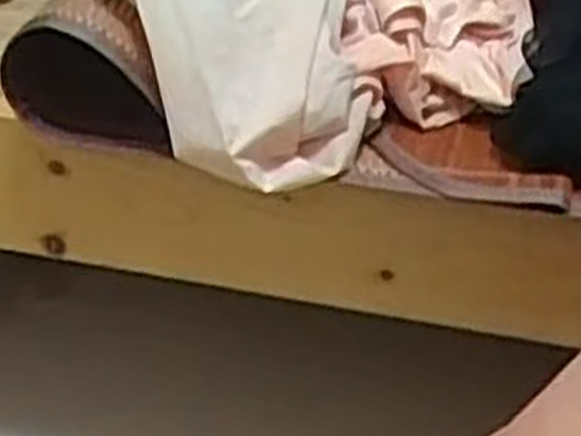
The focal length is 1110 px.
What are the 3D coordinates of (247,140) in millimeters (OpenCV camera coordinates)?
(-28, -51, 735)

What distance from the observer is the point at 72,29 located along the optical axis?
743mm

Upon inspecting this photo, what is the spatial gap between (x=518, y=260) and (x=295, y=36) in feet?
0.693

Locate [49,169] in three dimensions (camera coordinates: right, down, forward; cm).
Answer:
(-18.3, -3.7, 83.5)

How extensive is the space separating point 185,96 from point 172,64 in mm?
25

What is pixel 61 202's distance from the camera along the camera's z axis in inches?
33.30

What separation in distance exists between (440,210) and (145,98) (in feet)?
0.688

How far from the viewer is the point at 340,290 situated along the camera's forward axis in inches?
31.93

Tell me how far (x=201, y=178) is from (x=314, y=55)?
115 mm

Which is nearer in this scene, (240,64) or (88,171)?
(240,64)

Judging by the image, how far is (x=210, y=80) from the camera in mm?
695

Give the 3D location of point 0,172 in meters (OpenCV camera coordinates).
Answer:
(-0.227, -0.035, 0.859)

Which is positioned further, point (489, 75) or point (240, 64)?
point (489, 75)

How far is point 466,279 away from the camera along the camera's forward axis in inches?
30.73

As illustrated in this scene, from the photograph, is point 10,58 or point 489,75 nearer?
point 10,58

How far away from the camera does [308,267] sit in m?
0.799

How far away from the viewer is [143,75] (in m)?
0.741

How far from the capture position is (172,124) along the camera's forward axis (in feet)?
2.295

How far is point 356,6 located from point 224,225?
7.41 inches

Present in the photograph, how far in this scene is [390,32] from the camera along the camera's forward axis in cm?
78.1

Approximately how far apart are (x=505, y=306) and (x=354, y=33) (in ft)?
0.712
